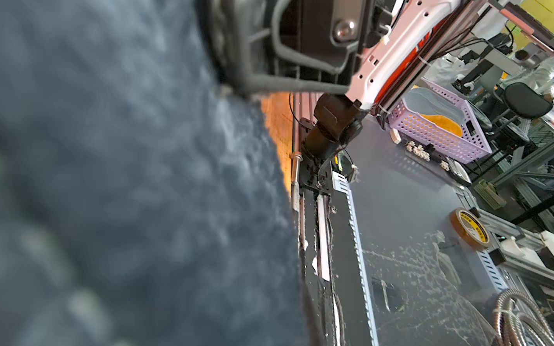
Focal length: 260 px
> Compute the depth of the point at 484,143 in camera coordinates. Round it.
About 82 centimeters.
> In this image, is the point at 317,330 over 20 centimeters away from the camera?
No.
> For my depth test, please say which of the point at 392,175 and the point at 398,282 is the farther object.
The point at 392,175.
